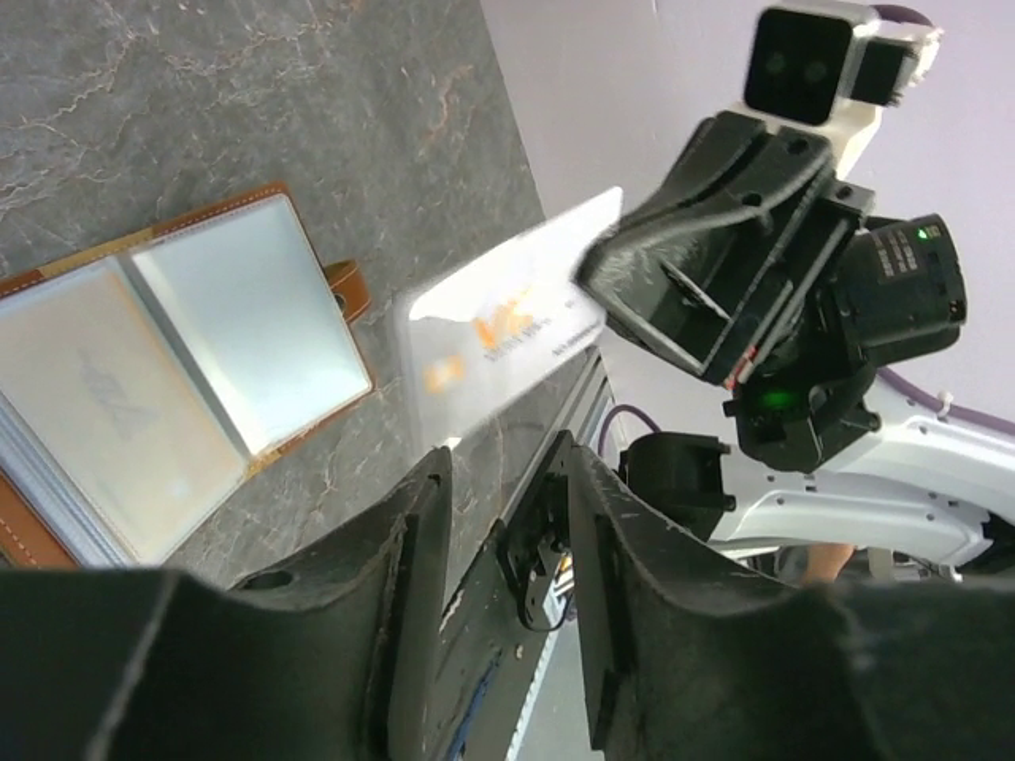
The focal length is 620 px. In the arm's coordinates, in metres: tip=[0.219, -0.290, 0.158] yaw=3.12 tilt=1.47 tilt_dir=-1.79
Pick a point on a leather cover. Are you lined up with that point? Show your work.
Leather cover: pixel (29, 546)
Going straight down, the gripper lands at: (140, 530)
Error right in the picture ≈ -0.028 m
Error up in the picture ≈ -0.010 m
Picture right, in the arm's axes = (cos(yaw), sin(yaw)) = (cos(3.12), sin(3.12)) = (-1.000, 0.022)
Picture up, in the arm's axes = (-sin(yaw), cos(yaw)) = (-0.022, -1.000)
Move = error right × picture right + error up × picture up = -0.028 × (-1.000, 0.022) + (-0.010) × (-0.022, -1.000) = (0.028, 0.009) m
Goal = tip + move = (0.219, -0.290) + (0.028, 0.009) = (0.247, -0.281) m
Distance to move = √(0.028² + 0.009²) = 0.029 m
Lined up (within 0.02 m)? 0.029 ≥ 0.02, so no
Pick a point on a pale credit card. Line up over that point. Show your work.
Pale credit card: pixel (487, 332)
Going straight down, the gripper lands at: (140, 530)
Error right in the picture ≈ -0.001 m
Error up in the picture ≈ 0.039 m
Picture right, in the arm's axes = (cos(yaw), sin(yaw)) = (cos(3.12), sin(3.12)) = (-1.000, 0.022)
Picture up, in the arm's axes = (-sin(yaw), cos(yaw)) = (-0.022, -1.000)
Move = error right × picture right + error up × picture up = -0.001 × (-1.000, 0.022) + 0.039 × (-0.022, -1.000) = (0.000, -0.039) m
Goal = tip + move = (0.219, -0.290) + (0.000, -0.039) = (0.219, -0.329) m
Distance to move = √(0.000² + (-0.039)²) = 0.039 m
Already lined up (within 0.02 m)? 0.039 ≥ 0.02, so no
